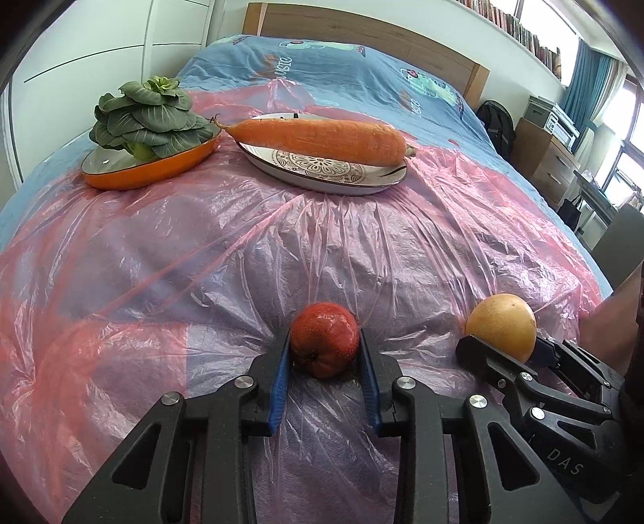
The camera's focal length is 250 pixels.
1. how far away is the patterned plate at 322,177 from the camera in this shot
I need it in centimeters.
~19.7 cm
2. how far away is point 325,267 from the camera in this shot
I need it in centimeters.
~13.8 cm
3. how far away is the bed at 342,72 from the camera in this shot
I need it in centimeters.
~67.8 cm
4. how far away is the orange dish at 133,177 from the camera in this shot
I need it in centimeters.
~14.9 cm
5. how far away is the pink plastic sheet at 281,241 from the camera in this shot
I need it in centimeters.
~14.1 cm
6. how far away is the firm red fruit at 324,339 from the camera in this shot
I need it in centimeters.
~9.8 cm
